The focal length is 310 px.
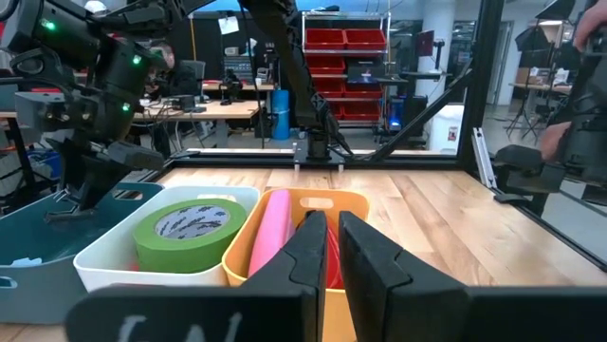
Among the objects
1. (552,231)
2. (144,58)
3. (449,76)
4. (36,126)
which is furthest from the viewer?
(449,76)

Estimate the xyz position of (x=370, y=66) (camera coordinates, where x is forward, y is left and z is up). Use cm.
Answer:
(407.9, -85.5, 142.6)

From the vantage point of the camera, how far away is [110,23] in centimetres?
33.9

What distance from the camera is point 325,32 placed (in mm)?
4059

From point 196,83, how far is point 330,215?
224.1 cm

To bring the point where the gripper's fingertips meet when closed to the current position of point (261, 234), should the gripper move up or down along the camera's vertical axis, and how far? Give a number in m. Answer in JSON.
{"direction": "down", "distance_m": 0.047}

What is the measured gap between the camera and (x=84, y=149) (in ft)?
1.167

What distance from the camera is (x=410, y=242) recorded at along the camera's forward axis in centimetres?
45.2

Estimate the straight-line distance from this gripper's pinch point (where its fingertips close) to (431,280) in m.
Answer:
0.052

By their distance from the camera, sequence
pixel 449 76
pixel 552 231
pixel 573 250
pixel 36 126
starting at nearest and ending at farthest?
pixel 36 126
pixel 573 250
pixel 552 231
pixel 449 76

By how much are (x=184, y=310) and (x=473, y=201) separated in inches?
25.68

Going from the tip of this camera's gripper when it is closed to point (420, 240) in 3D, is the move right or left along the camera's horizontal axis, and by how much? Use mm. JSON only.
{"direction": "right", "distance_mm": 161}

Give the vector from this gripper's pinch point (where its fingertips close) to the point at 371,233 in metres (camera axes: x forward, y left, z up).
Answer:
(-0.025, -0.008, 0.003)

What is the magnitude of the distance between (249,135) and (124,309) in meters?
3.575

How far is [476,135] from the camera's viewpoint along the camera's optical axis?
721mm

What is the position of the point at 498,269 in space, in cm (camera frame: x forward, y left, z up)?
(39.6, -25.0, -12.3)

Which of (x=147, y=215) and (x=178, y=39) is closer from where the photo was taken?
(x=147, y=215)

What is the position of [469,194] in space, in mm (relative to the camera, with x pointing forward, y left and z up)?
(627, -334, -41)

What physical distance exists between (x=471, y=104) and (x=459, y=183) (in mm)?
193

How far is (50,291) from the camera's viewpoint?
292mm

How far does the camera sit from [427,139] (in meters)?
3.468

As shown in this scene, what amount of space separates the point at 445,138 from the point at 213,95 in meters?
2.337

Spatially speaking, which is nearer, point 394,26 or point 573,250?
point 573,250

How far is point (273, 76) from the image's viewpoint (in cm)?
422.3

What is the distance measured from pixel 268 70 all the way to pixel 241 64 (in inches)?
16.38

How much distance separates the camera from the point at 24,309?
0.988 feet

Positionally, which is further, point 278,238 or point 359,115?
point 359,115
